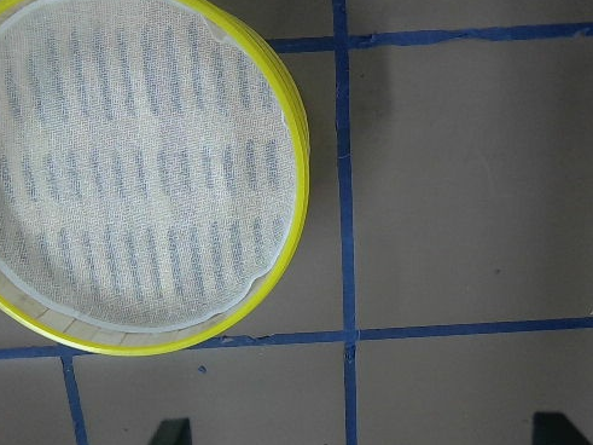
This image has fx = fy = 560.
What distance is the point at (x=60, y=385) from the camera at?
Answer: 49.7 centimetres
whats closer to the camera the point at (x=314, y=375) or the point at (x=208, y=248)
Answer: The point at (x=208, y=248)
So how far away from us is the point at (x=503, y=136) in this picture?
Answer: 42.7 centimetres
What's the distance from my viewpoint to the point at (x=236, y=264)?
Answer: 36.7 centimetres
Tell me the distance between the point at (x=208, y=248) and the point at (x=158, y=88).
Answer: 10.3 centimetres
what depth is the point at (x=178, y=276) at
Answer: 37.1 centimetres
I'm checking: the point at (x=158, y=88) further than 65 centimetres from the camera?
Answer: Nope
